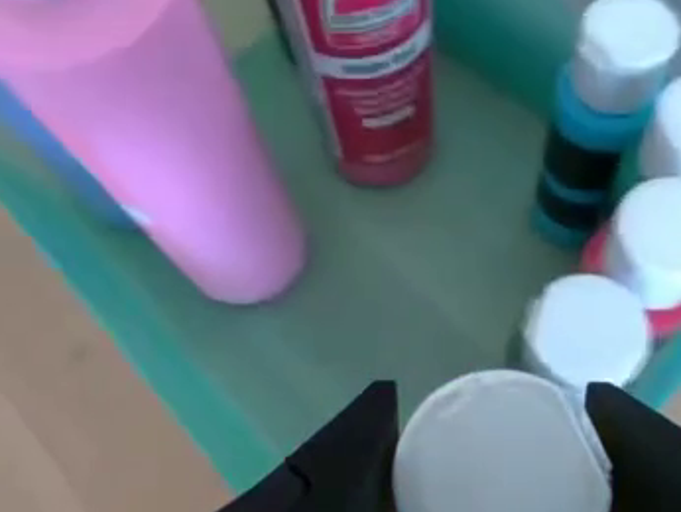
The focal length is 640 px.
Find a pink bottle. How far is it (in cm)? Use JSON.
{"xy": [83, 22], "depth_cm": 12.8}
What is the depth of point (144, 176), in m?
0.17
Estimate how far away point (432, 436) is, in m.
0.09
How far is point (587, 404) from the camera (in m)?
0.10
